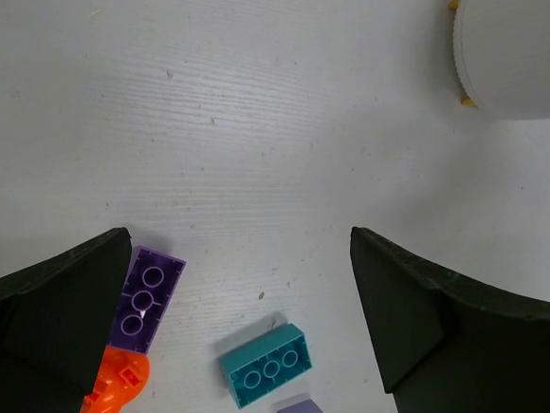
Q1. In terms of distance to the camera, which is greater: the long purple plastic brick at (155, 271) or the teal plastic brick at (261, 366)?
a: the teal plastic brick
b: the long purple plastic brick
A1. a: the teal plastic brick

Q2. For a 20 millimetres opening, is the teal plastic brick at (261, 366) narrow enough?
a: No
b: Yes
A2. a: No

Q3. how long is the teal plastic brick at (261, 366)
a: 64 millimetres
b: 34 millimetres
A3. a: 64 millimetres

